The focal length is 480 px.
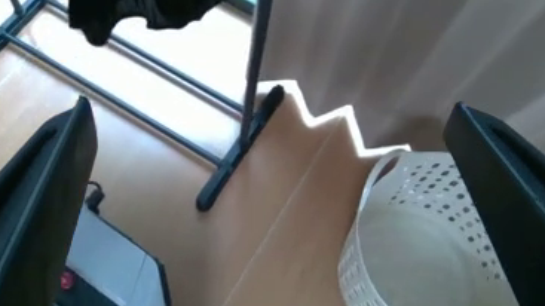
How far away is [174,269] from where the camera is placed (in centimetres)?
108.1

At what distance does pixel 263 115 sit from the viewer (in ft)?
4.124

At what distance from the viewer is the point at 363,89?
3.837ft

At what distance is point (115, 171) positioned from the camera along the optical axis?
1.143 m

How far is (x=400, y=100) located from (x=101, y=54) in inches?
31.00

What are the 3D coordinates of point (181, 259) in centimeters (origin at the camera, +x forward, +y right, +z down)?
(109.3, -21.1, 24.6)

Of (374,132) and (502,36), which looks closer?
(502,36)

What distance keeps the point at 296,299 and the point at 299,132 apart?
0.422m

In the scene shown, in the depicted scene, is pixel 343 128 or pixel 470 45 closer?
pixel 470 45

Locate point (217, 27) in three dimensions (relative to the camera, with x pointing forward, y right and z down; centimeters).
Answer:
(135.1, -15.9, -35.9)

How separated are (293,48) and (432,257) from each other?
605mm

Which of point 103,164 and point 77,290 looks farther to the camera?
point 103,164

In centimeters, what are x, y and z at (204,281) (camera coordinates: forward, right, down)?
(108.3, -15.7, 29.3)

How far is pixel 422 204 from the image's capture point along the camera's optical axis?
114.2 cm

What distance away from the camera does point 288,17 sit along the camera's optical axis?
112.0 centimetres

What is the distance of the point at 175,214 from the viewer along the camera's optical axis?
3.703 ft

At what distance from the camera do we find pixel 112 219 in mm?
1099

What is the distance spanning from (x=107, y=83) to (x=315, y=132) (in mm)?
566

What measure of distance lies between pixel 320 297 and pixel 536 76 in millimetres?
642

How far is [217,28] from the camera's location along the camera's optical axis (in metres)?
1.349

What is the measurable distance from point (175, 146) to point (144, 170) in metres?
0.099
